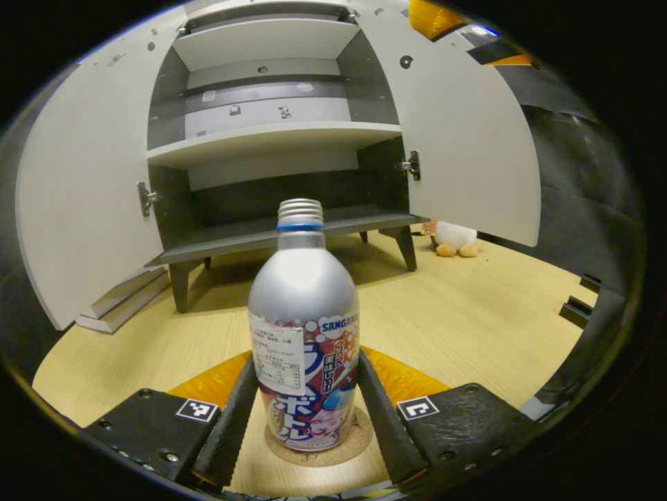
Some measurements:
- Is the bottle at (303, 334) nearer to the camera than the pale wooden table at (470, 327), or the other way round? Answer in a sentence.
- Comparing how far the pale wooden table at (470, 327) and the bottle at (303, 334) are from the camera, the nearer is the bottle.
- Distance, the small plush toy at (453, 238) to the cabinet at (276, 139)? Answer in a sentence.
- The straight-line distance between the small plush toy at (453, 238) and the cabinet at (276, 139) is 416 mm.
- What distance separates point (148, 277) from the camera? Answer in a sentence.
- Point (148, 277) appears at a camera distance of 357 mm.
